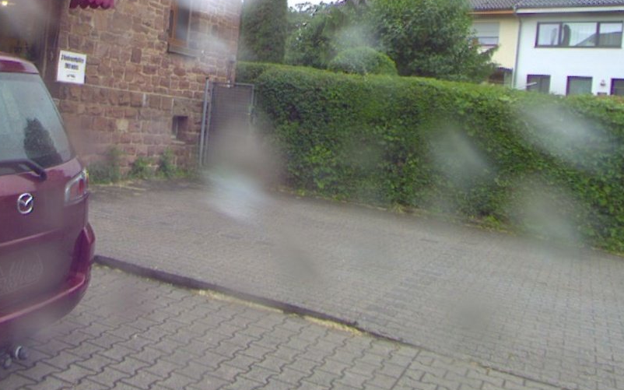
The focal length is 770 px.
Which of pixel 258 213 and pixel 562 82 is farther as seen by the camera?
pixel 562 82

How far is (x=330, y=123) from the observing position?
13.2 meters

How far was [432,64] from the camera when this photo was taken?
61.3 feet

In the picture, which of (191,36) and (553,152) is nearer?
(553,152)

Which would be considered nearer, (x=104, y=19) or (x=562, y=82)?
(x=104, y=19)

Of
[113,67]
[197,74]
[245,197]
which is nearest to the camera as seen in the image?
[113,67]

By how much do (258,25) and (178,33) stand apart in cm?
2666

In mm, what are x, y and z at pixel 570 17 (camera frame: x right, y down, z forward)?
(12830, -8733, 41351)

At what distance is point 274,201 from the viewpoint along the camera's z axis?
39.1ft

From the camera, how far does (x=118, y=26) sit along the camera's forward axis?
438 inches

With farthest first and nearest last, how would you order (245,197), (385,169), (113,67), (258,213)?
(385,169), (245,197), (113,67), (258,213)

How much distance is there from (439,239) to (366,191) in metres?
2.81

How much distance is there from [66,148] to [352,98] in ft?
31.9

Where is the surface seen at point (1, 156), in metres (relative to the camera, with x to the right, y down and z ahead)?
(-1.34, -0.15, 3.17)

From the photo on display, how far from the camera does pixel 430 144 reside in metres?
12.7

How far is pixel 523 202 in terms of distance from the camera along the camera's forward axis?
1230 cm

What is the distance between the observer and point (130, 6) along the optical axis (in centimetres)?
1135

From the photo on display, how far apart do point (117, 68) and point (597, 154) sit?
7.10 m

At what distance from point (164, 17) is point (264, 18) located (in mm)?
27488

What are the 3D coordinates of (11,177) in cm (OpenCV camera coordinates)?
(-127, -6, 311)

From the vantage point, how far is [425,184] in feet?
41.7

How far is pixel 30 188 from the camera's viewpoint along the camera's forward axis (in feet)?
10.5

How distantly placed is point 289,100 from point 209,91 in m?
1.67
